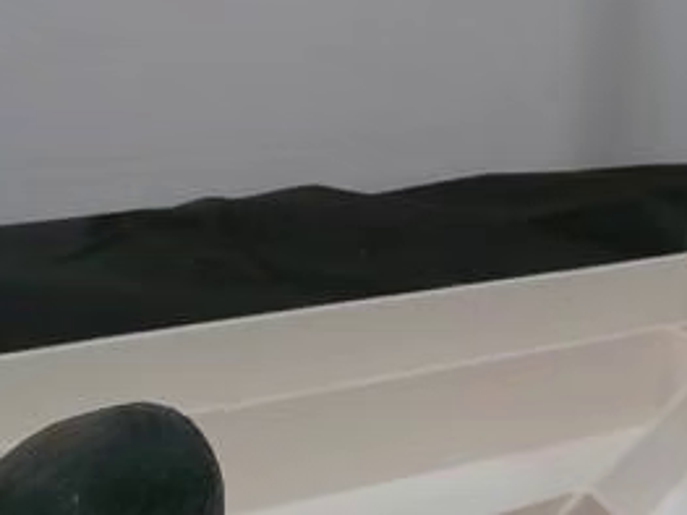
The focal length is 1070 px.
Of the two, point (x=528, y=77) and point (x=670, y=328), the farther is point (x=528, y=77).
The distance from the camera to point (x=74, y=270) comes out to 0.412 m.
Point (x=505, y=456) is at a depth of 0.286 m.
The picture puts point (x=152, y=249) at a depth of 0.435 m.
